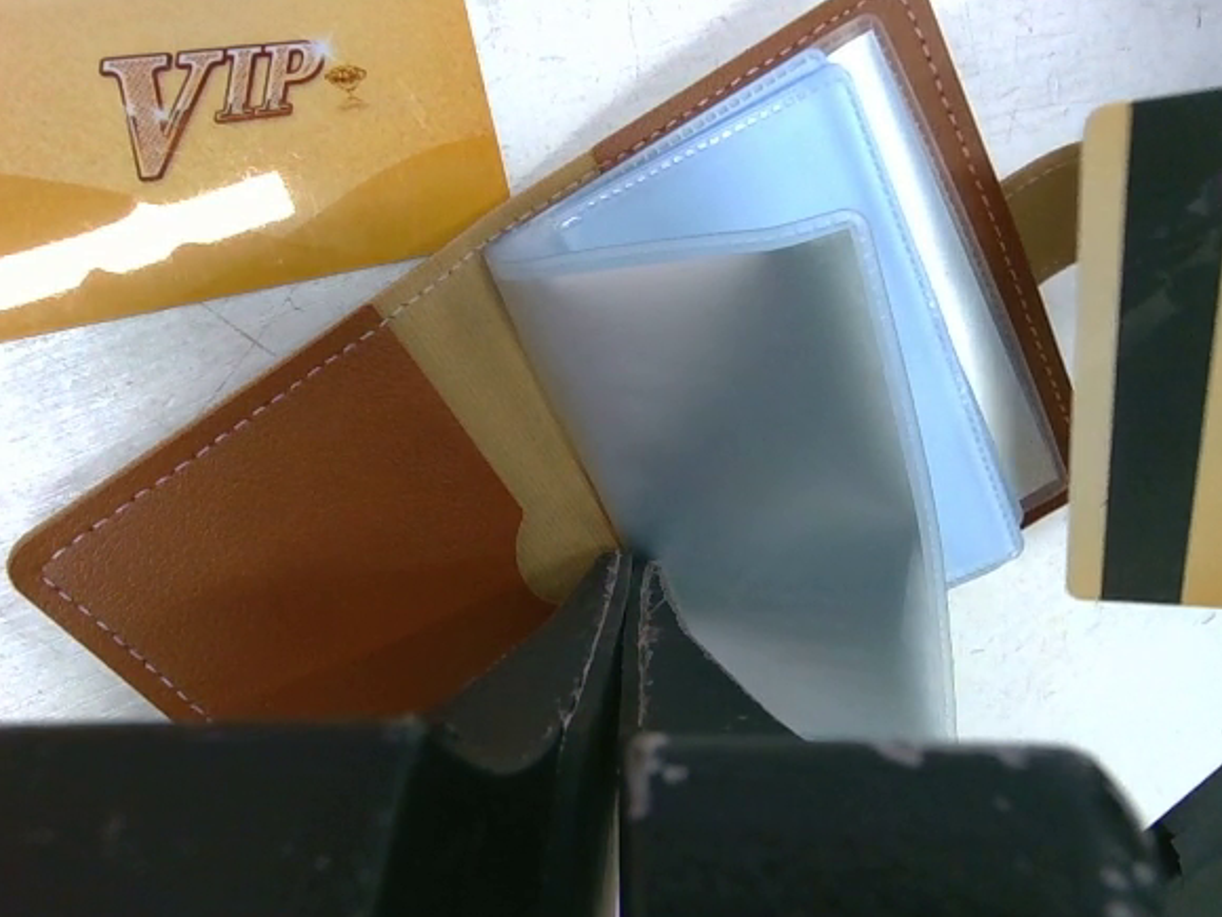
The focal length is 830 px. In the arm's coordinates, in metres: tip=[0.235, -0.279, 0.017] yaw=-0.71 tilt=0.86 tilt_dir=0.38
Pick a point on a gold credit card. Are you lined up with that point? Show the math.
Gold credit card: at (1206, 230)
Going straight down, the gripper lands at: (618, 572)
Offset right in the image ≈ 0.055 m
Offset up in the image ≈ 0.056 m
Image right, in the arm's axes = (cos(yaw), sin(yaw)) = (cos(-0.71), sin(-0.71)) = (0.758, -0.652)
Image up, in the arm's axes = (-sin(yaw), cos(yaw)) = (0.652, 0.758)
Move = offset right × image right + offset up × image up = 0.055 × (0.758, -0.652) + 0.056 × (0.652, 0.758) = (0.078, 0.007) m
Goal = tip + move = (0.235, -0.279) + (0.078, 0.007) = (0.313, -0.272) m
Length of the move = √(0.078² + 0.007²) = 0.078 m
Lined up (within 0.02 m)? 0.078 ≥ 0.02, so no
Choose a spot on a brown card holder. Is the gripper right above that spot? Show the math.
Brown card holder: at (363, 525)
Going straight down, the gripper lands at: (618, 572)
Offset right in the image ≈ -0.046 m
Offset up in the image ≈ 0.013 m
Image right, in the arm's axes = (cos(yaw), sin(yaw)) = (cos(-0.71), sin(-0.71)) = (0.758, -0.652)
Image up, in the arm's axes = (-sin(yaw), cos(yaw)) = (0.652, 0.758)
Move = offset right × image right + offset up × image up = -0.046 × (0.758, -0.652) + 0.013 × (0.652, 0.758) = (-0.026, 0.040) m
Goal = tip + move = (0.235, -0.279) + (-0.026, 0.040) = (0.209, -0.239) m
Length of the move = √((-0.026)² + 0.040²) = 0.048 m
Lined up (within 0.02 m)? 0.048 ≥ 0.02, so no
